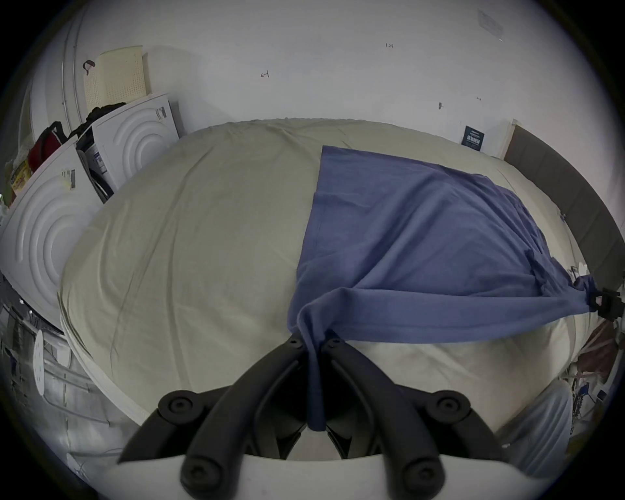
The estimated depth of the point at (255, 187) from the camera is thirty-one centimetres.
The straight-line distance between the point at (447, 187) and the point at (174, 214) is fifty-three centimetres.
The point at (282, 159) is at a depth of thirty-nine centimetres.
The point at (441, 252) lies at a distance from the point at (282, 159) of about thirty-seven centimetres.
